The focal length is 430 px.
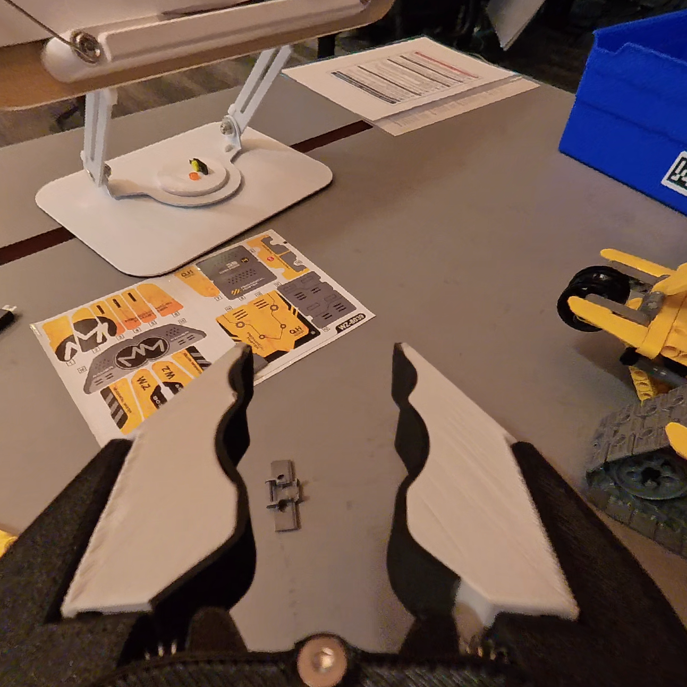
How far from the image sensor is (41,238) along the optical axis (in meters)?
0.34

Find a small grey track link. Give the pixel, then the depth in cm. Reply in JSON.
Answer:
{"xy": [285, 495], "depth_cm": 21.0}

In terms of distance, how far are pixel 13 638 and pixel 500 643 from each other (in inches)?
2.64

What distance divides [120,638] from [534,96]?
718 mm

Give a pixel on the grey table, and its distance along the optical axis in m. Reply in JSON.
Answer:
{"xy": [455, 268], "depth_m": 0.356}

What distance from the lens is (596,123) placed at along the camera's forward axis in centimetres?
46.5

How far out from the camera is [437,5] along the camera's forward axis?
1.98 meters

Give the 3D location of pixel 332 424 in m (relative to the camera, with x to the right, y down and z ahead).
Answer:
(-0.007, 0.050, 0.246)

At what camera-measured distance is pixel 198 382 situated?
111mm

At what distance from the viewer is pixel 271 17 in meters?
0.27

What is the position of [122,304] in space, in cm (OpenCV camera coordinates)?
(-15.5, -2.4, 29.8)

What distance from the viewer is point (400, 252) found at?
0.36m

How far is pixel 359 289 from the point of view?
32.9cm

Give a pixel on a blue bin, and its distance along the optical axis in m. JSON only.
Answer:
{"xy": [681, 113], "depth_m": 0.406}

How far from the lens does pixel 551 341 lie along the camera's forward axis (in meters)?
0.31
